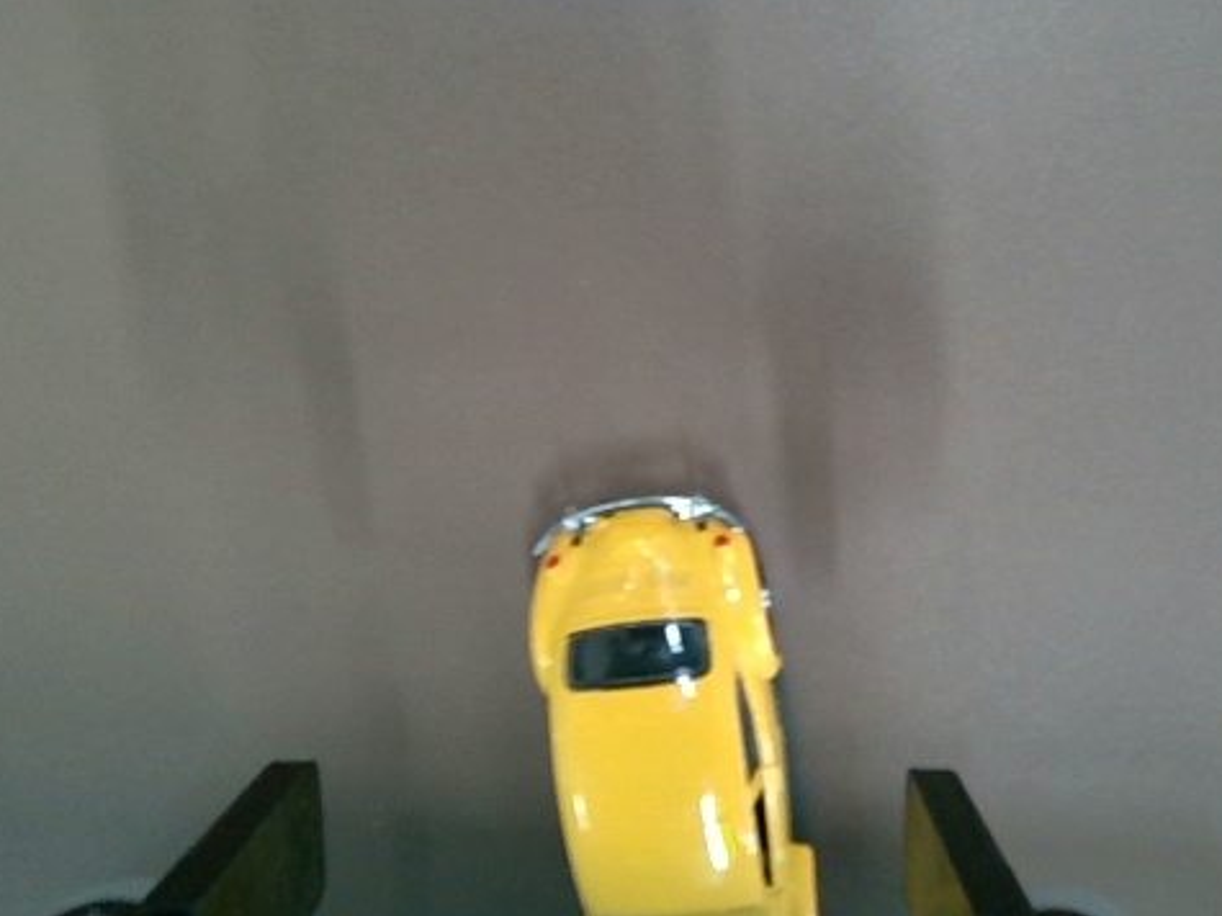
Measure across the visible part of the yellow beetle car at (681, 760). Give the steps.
Actual size: about 4.0 cm
Opposite edges: (556, 783), (784, 742)
Apparent size = sqrt((784 - 556)^2 + (783 - 742)^2) = 232 px
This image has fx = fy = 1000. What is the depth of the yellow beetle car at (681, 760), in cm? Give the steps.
Distance from the camera = focal length * actual size / apparent size = 1000 * 4.0 / 232 = 17.2 cm
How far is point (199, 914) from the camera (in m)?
0.113
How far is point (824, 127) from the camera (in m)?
0.184
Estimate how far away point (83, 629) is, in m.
0.214
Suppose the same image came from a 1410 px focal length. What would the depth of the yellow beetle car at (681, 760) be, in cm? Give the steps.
Distance from the camera = focal length * actual size / apparent size = 1410 * 4.0 / 232 = 24.3 cm
